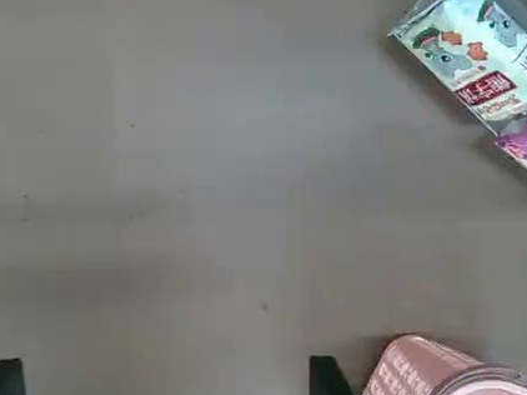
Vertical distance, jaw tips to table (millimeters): 439
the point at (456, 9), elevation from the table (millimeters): 111
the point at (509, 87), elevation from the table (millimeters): 91
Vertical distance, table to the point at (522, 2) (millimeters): 103
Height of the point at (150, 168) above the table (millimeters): 0
